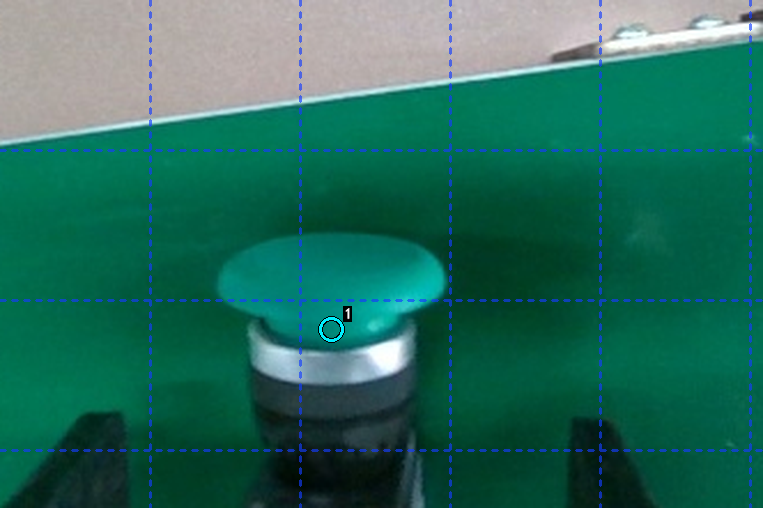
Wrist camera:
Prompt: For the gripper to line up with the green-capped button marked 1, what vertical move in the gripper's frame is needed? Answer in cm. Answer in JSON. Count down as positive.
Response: {"down_cm": -3.2}

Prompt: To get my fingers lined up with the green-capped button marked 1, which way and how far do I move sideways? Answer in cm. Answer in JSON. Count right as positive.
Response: {"right_cm": -0.2}

